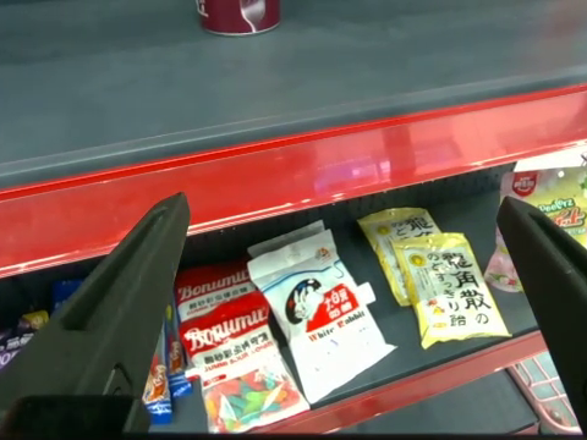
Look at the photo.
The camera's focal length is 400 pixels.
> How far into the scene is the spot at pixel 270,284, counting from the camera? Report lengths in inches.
23.2 inches.
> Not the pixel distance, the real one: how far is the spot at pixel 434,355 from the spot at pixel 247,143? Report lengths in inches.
18.6 inches.
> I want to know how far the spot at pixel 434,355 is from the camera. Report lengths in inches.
21.8 inches.
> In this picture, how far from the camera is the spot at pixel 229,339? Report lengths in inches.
21.3 inches.
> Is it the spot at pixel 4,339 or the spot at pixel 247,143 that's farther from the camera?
The spot at pixel 4,339.
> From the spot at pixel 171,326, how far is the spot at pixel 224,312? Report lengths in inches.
3.4 inches.
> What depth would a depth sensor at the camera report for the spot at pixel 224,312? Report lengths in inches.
22.5 inches.
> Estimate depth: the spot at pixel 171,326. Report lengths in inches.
23.3 inches.
